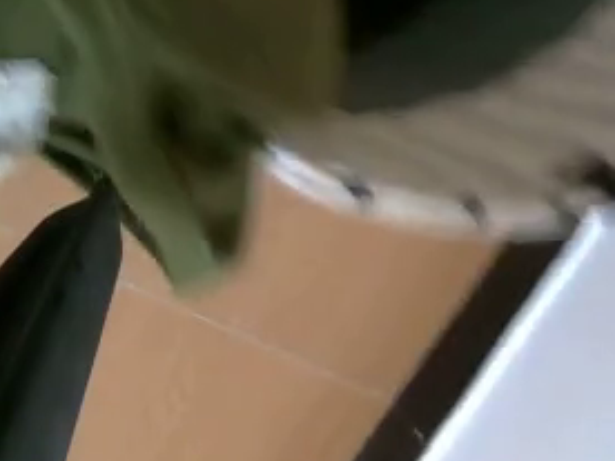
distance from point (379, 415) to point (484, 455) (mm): 143
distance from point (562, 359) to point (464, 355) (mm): 128
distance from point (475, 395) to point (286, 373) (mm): 246
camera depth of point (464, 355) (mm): 922
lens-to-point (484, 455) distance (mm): 873
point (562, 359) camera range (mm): 841
